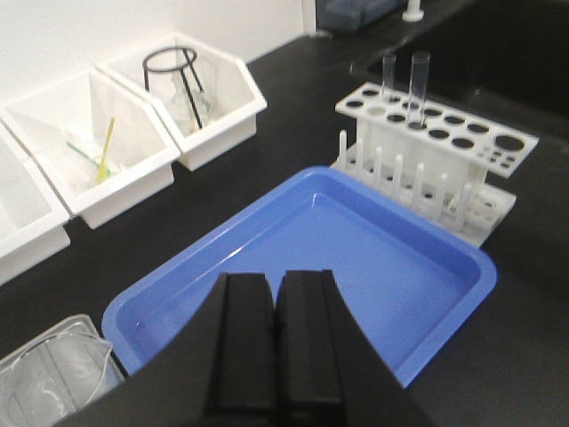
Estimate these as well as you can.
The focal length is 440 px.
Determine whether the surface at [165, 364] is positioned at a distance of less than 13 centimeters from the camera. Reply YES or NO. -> YES
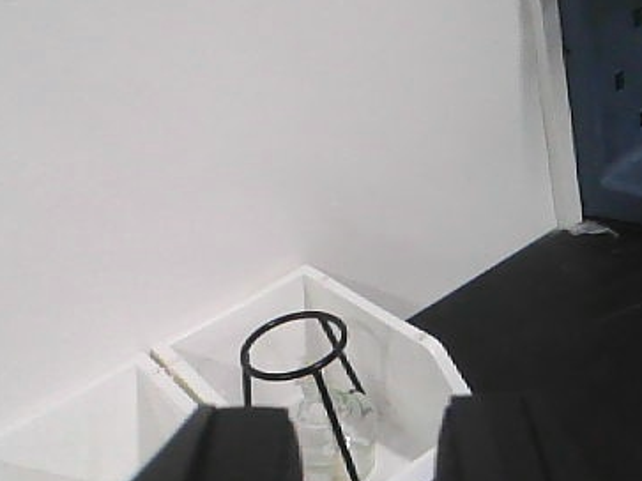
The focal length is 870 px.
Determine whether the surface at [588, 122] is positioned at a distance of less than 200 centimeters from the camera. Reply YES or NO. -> YES
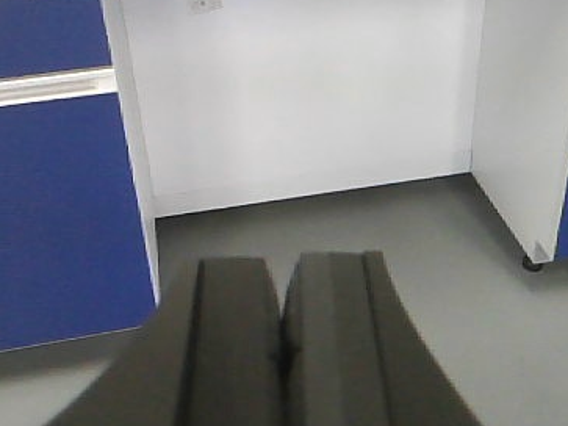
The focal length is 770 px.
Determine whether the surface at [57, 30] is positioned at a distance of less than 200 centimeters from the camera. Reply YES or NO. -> YES
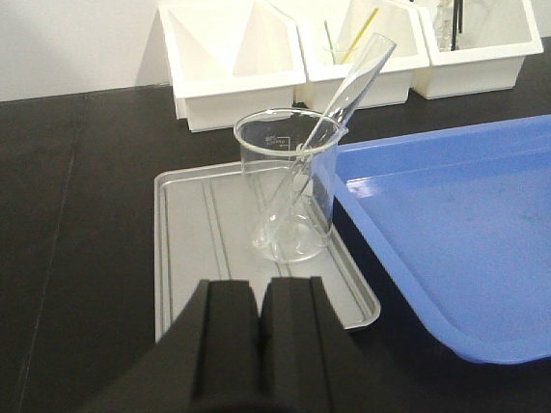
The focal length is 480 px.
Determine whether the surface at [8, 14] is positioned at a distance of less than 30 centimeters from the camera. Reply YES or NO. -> NO
